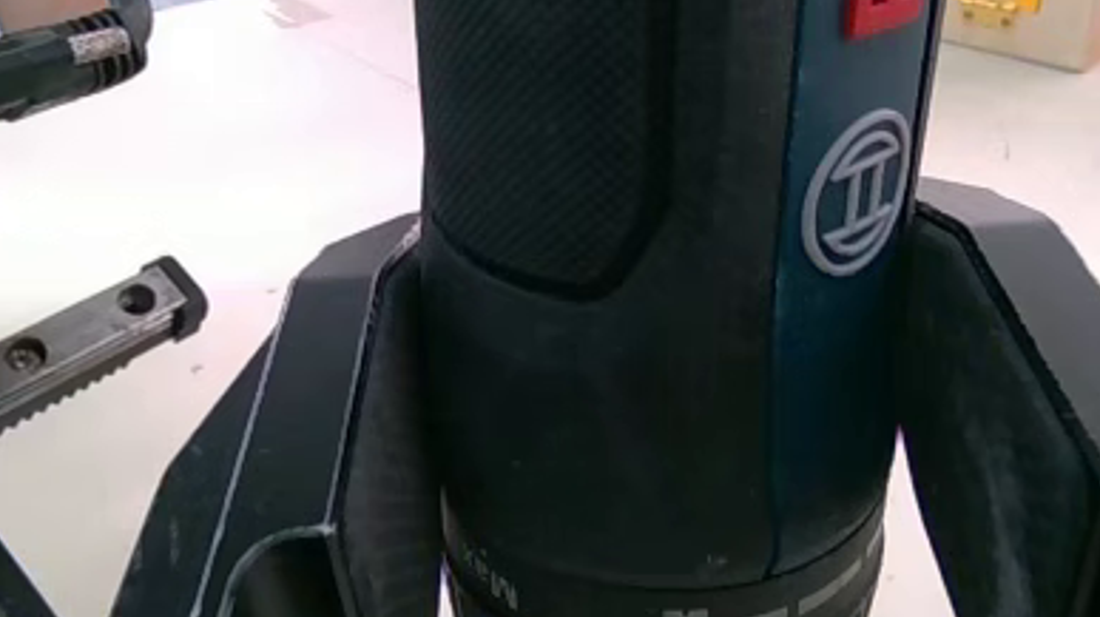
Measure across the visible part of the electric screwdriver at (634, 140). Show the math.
Real size ≈ 3.3 cm
Edges: (427, 140), (919, 140)
Apparent size = 919 - 427 = 492 px
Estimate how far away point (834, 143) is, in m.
0.070
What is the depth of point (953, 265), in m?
0.076
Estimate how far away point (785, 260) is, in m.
0.072
